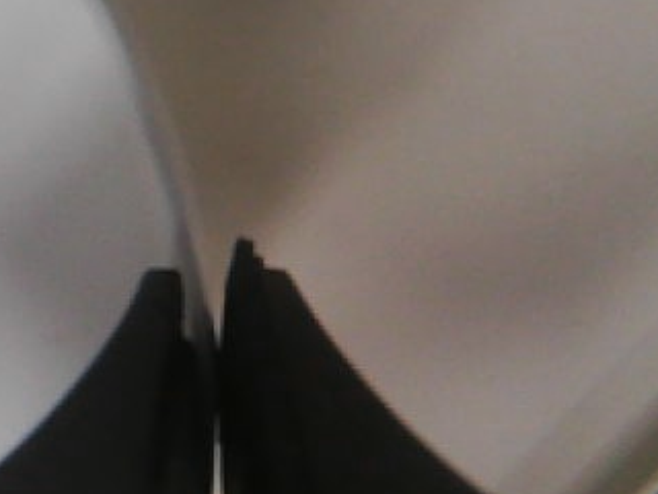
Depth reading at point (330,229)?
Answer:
approximately 8 in
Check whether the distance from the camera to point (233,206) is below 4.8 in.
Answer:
no
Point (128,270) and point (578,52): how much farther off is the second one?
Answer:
approximately 2 in
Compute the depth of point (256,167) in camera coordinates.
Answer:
approximately 8 in
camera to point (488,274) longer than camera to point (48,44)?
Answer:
yes
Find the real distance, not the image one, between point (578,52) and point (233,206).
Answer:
approximately 3 in
